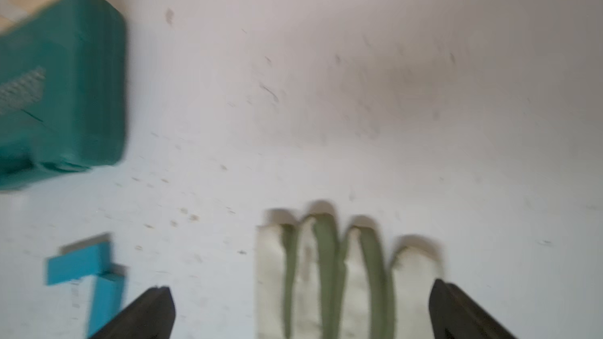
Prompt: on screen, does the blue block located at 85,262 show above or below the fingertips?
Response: above

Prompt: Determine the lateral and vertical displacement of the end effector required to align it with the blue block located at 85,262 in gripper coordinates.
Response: 23.2 cm to the left and 14.9 cm down

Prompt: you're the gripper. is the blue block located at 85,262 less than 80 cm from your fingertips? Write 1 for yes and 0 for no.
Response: 1

